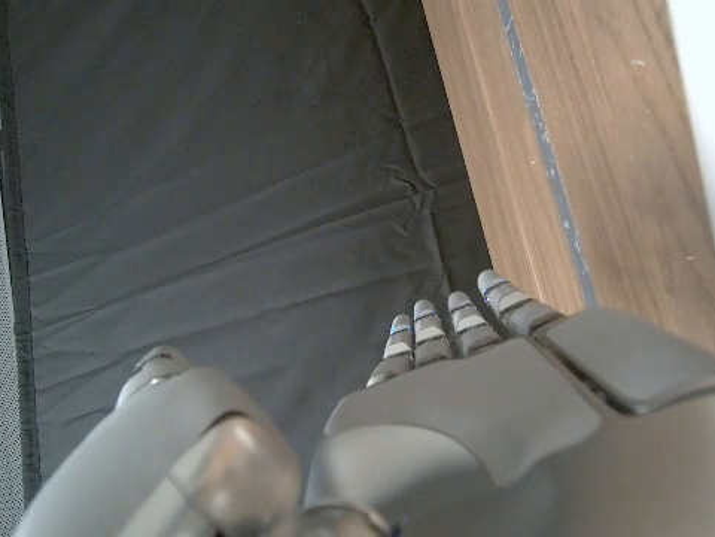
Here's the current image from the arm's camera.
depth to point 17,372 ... 65.7cm
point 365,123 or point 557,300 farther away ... Point 365,123
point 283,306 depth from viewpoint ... 55.2cm
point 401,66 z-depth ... 56.0cm
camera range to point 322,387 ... 51.9cm
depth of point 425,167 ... 52.6cm
